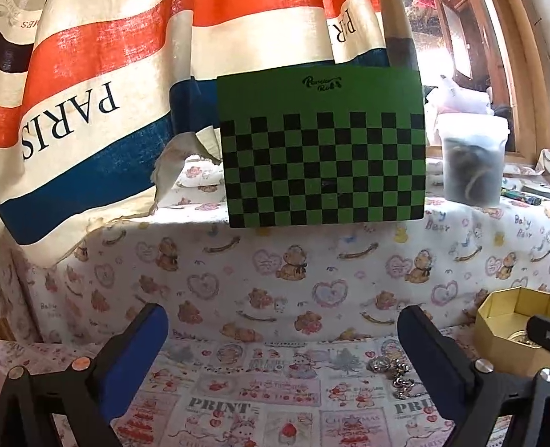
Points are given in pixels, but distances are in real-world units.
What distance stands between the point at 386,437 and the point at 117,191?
0.337 metres

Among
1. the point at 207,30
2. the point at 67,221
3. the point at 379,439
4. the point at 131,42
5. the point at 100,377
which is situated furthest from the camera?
the point at 207,30

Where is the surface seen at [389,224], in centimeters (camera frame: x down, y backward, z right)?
(0.1, -24.2, 10.8)

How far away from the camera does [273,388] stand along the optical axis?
213 millimetres

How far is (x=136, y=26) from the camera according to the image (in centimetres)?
21.9

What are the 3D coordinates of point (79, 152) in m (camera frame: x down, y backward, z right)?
(-0.071, -0.216, -0.195)

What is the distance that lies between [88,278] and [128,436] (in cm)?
21.0

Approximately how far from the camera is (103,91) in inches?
8.58

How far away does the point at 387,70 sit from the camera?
7.28 inches

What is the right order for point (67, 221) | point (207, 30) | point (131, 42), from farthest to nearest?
point (207, 30)
point (67, 221)
point (131, 42)

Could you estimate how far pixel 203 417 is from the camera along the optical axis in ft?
0.583

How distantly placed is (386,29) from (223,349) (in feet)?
1.298

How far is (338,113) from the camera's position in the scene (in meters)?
0.200

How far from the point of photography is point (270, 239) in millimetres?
256

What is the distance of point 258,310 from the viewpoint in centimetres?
27.7

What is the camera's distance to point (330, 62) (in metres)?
0.300

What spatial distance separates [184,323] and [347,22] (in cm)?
42.8

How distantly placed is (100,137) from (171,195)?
15.1 cm

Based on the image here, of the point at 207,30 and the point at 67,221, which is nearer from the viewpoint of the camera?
the point at 67,221

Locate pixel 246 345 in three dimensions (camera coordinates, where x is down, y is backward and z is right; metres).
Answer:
(0.134, -0.280, -0.032)

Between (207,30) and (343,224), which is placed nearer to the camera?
(343,224)

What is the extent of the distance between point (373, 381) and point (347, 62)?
38.3cm
